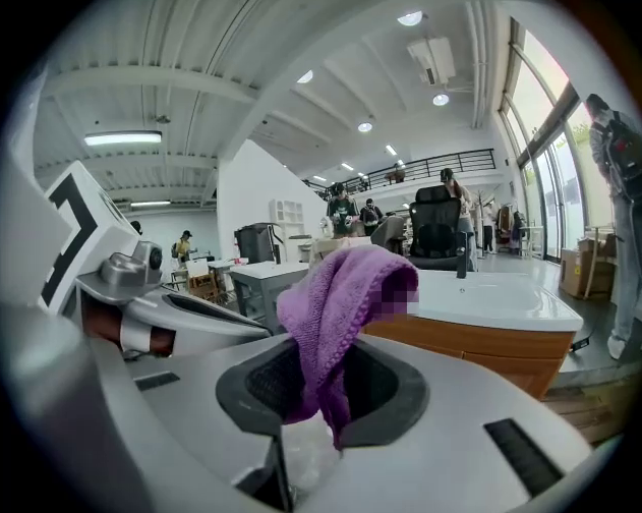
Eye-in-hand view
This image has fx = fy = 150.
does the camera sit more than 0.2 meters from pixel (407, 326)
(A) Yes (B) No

A

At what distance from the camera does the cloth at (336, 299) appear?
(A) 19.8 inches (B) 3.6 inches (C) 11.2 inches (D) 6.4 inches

B

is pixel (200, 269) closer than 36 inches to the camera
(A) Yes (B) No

B

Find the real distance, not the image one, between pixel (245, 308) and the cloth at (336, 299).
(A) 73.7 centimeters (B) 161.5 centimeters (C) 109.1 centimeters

B

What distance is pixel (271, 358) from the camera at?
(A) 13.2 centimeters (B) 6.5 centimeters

B

